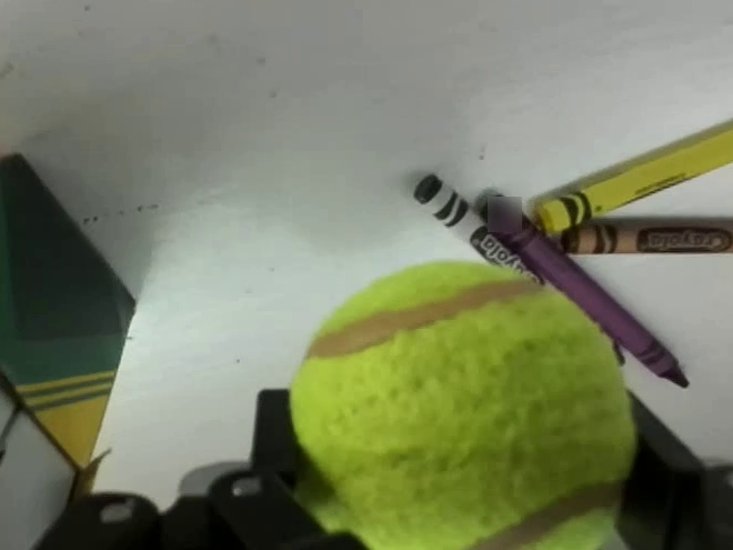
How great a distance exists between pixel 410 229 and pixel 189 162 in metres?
0.070

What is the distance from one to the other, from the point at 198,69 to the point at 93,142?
3.6 cm

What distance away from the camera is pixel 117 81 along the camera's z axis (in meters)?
0.223

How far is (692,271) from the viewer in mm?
273

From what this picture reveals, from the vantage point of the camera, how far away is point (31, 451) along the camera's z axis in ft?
0.511

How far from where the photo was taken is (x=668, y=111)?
0.822 feet

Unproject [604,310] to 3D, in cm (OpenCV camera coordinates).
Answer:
(7.6, 1.2, 26.9)

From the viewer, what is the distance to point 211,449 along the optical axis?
27.5cm

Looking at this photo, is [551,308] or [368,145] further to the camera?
[368,145]

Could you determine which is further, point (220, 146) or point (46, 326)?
point (220, 146)

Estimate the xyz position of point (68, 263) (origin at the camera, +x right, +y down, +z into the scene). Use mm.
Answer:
(-82, -3, 219)

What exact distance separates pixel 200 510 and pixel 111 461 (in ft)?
0.547

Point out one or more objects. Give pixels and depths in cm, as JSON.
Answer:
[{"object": "fuzzy yellow-green tennis ball", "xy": [463, 398], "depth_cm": 13.9}, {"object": "crayon box", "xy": [26, 287], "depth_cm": 18.9}]

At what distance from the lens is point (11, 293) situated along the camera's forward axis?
0.181 metres

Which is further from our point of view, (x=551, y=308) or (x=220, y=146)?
(x=220, y=146)

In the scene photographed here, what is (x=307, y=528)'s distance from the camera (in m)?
0.110

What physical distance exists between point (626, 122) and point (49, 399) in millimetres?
179

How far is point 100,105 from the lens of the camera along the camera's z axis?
224 millimetres
